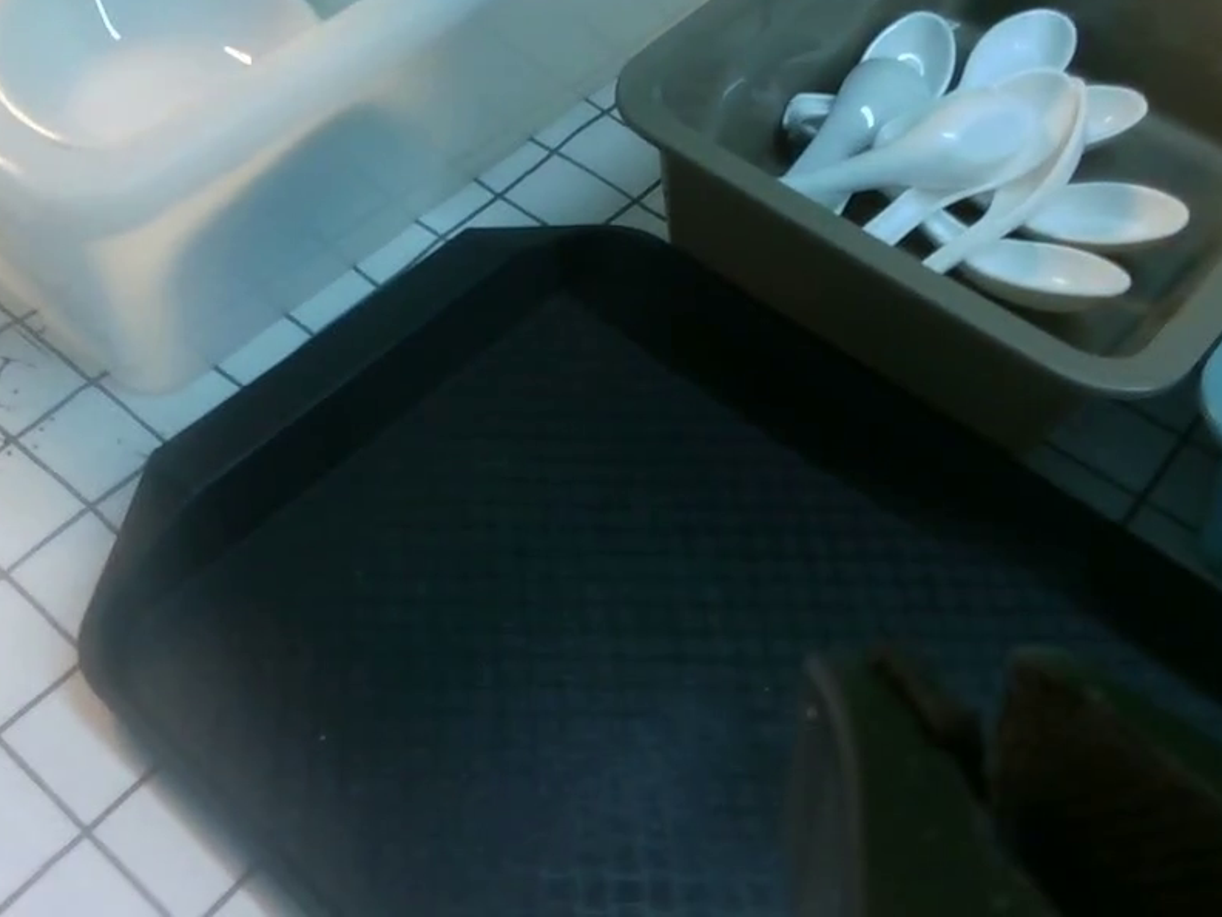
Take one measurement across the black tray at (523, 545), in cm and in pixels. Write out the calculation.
Actual size ≈ 39.3 cm
Edges: (102, 571), (1188, 571)
Apparent size = 1188 - 102 = 1086 px
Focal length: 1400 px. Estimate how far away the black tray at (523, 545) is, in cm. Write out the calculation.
Depth = focal length × actual size / apparent size = 1400 × 39.3 / 1086 = 50.7 cm
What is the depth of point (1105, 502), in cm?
54.1
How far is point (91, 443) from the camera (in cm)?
55.9
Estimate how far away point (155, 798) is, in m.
0.466
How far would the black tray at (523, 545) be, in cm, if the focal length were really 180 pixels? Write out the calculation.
Depth = focal length × actual size / apparent size = 180 × 39.3 / 1086 = 6.5 cm
